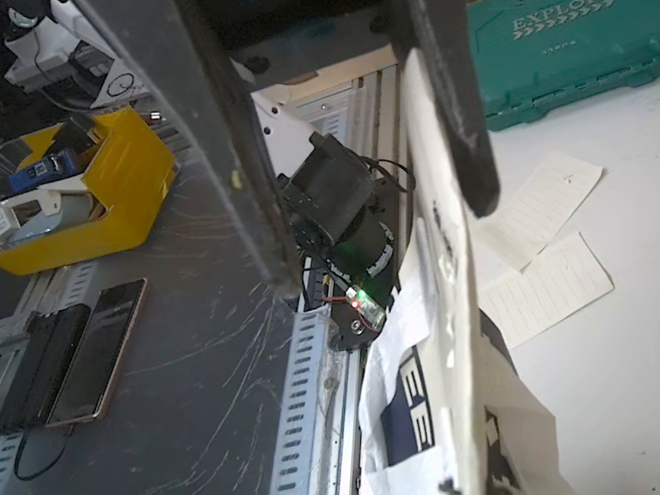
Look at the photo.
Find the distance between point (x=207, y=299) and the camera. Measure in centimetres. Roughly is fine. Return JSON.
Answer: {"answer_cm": 69}
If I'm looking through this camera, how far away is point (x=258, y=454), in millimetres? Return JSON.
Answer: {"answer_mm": 532}
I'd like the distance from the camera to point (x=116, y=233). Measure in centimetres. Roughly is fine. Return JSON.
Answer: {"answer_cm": 80}
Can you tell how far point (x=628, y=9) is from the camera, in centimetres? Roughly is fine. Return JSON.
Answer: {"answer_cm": 51}
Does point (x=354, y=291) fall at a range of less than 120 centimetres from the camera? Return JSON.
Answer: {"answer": true}
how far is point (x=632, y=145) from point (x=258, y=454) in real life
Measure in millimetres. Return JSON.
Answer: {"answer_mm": 457}
